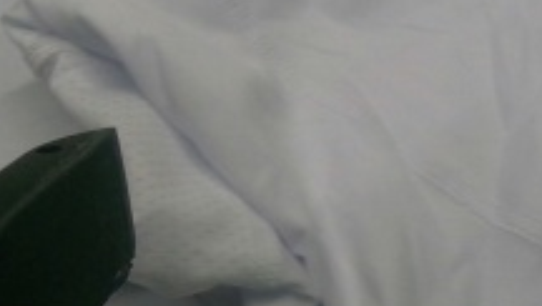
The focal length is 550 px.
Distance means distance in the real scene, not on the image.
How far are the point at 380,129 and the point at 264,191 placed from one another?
46 millimetres

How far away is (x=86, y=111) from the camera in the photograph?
5.01 inches

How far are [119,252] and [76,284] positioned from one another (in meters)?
0.011

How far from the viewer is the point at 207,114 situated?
5.10 inches

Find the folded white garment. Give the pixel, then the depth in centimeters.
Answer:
(485, 209), 14.6 centimeters

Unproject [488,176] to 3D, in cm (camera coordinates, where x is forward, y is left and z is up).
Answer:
(15.1, -6.3, -0.7)

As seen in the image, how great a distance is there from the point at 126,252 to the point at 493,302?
94 millimetres

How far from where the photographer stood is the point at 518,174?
0.152m

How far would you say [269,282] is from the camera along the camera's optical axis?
11.8cm

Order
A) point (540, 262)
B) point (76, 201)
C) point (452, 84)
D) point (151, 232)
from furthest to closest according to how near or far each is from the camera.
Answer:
1. point (452, 84)
2. point (540, 262)
3. point (151, 232)
4. point (76, 201)

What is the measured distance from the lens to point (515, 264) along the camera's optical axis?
5.44 inches

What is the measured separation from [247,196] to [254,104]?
23 millimetres

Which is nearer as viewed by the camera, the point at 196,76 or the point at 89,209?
the point at 89,209

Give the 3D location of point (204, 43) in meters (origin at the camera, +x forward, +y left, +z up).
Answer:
(0.139, 0.015, 0.026)

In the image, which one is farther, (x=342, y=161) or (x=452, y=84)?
(x=452, y=84)

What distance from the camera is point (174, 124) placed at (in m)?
0.129

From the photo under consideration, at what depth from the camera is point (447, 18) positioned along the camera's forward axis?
17.9 cm

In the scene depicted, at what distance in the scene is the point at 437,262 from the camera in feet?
0.451
